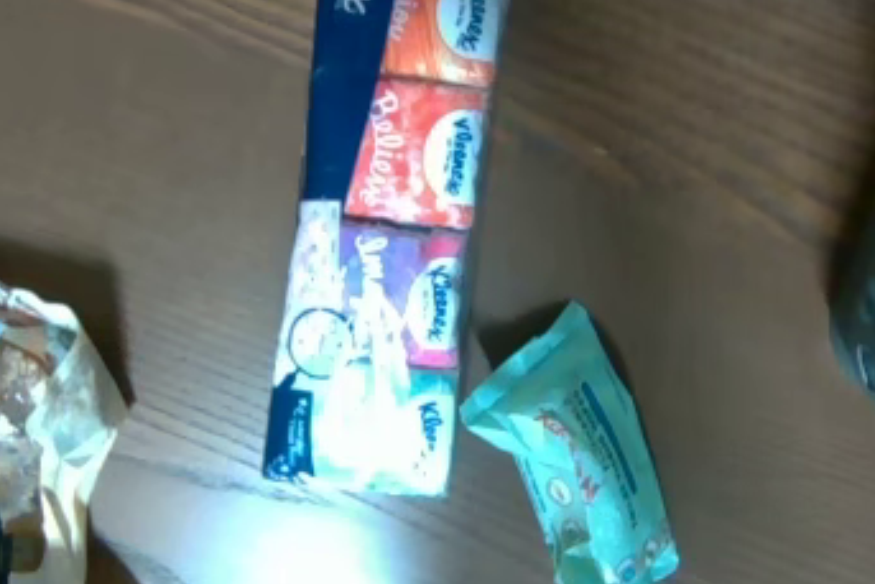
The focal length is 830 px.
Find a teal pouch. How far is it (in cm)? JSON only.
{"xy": [552, 409], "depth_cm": 33.0}
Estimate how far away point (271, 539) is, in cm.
38.1
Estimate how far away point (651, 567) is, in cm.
36.0
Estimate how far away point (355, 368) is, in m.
0.322
